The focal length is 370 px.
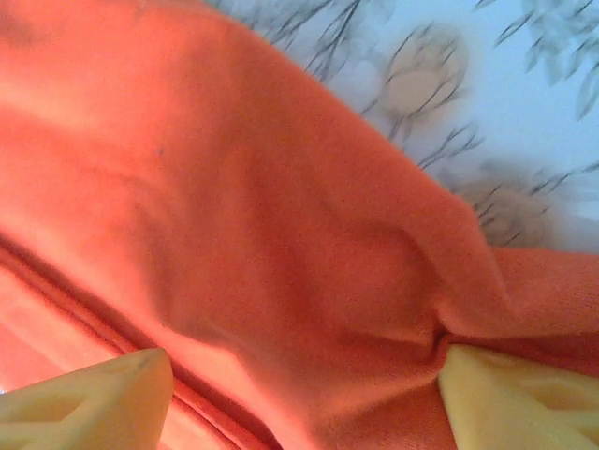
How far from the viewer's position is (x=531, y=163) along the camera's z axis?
0.079 m

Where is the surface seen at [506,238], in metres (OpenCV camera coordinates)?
(0.047, 0.003, 0.084)

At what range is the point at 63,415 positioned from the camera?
7.1 centimetres

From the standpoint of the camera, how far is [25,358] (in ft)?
0.437

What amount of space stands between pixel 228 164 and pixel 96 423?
61mm

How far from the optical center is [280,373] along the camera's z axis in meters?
0.093

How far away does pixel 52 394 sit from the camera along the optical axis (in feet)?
0.230

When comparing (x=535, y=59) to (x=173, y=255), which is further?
(x=173, y=255)

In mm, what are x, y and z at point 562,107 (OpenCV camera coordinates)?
(54, -24, 75)

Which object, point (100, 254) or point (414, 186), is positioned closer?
point (414, 186)

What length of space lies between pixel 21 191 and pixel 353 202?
0.334 ft

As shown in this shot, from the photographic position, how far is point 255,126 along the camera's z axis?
91 mm

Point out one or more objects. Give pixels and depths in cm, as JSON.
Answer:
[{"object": "orange-red t-shirt", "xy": [244, 216], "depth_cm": 9.5}]

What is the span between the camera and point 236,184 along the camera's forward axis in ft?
0.308

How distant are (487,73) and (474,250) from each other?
3.8 centimetres

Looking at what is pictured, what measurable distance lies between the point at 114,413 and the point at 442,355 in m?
0.071

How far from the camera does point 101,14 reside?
0.307 ft
